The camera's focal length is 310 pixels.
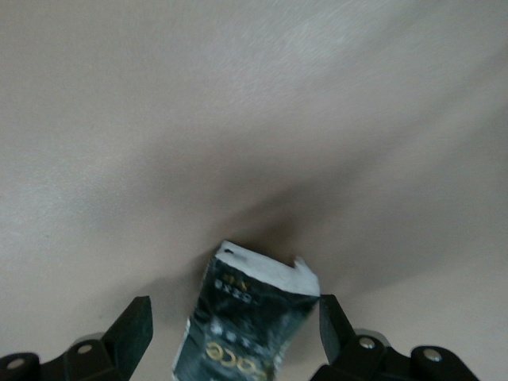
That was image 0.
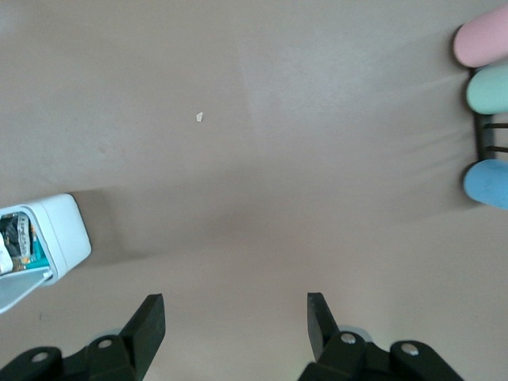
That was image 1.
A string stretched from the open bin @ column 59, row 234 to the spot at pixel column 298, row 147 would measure 464 millimetres.
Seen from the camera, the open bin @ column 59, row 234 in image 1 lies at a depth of 554 millimetres.
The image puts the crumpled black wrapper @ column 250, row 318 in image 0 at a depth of 144 millimetres.
